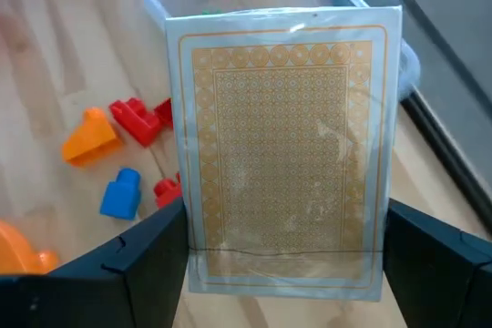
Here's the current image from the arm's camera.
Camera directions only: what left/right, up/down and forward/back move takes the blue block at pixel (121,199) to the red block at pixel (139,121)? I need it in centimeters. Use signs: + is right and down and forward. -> 1, -9, 3
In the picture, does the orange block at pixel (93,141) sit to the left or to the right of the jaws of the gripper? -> left
